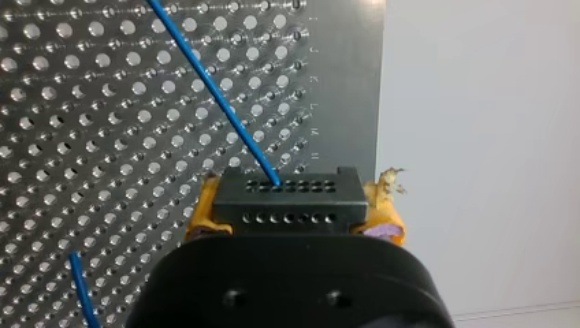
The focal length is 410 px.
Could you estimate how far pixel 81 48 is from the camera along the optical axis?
0.918ft

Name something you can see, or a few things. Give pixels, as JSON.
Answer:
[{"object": "thin blue cable", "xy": [211, 88]}]

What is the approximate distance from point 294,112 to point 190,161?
8.9 centimetres

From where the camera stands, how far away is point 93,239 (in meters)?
0.344

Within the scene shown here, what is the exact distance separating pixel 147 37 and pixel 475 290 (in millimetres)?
553

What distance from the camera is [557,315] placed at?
639 mm

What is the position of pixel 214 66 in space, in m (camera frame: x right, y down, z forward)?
(-0.055, -0.078, 0.293)

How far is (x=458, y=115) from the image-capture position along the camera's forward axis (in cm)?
48.6

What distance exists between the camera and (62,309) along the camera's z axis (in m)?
0.366

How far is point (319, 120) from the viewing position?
31.8cm

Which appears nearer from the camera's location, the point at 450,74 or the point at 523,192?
the point at 450,74

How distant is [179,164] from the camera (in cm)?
32.1

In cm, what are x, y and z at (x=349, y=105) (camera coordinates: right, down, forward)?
(4.4, -5.3, 31.5)

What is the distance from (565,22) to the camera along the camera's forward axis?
45.5 centimetres

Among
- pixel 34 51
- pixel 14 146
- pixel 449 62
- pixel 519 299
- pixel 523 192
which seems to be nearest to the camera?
pixel 34 51

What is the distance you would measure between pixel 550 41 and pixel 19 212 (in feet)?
1.806

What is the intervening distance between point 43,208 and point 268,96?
198 millimetres

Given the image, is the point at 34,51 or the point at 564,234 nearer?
the point at 34,51
